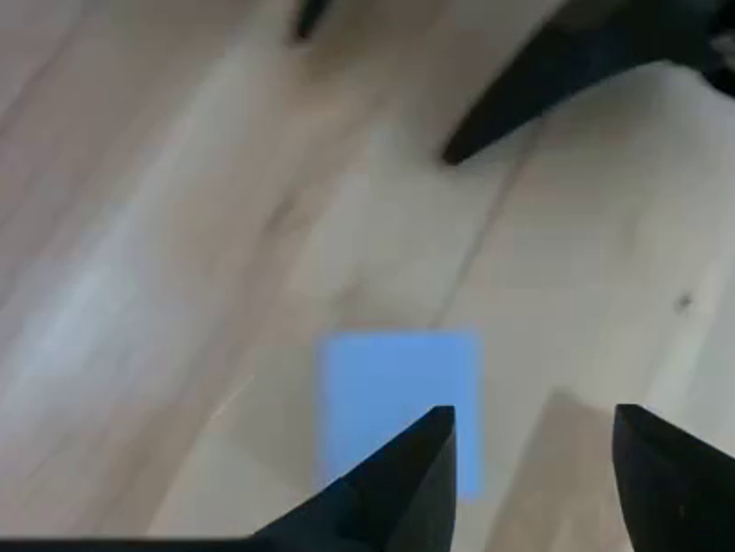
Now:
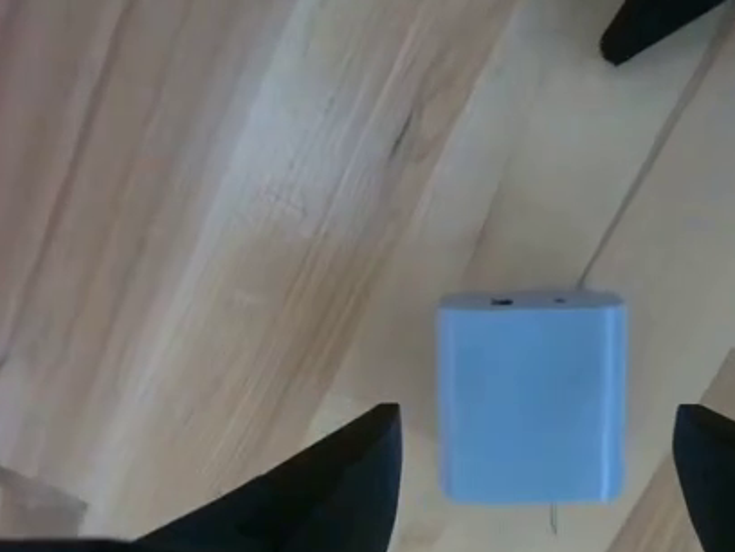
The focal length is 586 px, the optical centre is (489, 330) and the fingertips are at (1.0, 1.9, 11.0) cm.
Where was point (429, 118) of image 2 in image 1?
[302, 204]
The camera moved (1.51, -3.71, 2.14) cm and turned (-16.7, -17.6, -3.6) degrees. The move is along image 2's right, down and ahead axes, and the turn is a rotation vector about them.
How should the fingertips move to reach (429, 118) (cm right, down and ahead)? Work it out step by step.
Match in image 1: (302, 204)
Lens distortion: small
Corrected for the turn = (302, 204) rotated by (16.7, 17.6, 3.6) degrees = (493, 11)
Shift in y = 11 - 118 = -107 px
Pixels from centre = 11 - 330 = -319 px
Depth = (focal length × move down - pixels from centre × move ahead) / shift = (586 × (-3.71) - (-319) × 2.14) / (-107) = (-2174.06 - (-682.66)) / (-107) = -1491.4 / (-107) = 13.9 cm
Right of the camera = (x - centre x) × depth / focal length = (429 - 489) × 13.9 / 586 = -1.4 cm
Down from the camera = (y - centre y) × depth / focal length = (118 - 330) × 13.9 / 586 = -5.0 cm
Offset = (right, down, depth) - fingertips = (-1.4, -5.0, 13.9) - (1.0, 1.9, 11.0) = (-2.4, -6.9, 2.9) cm
Would the fingertips close on that exact spot? no
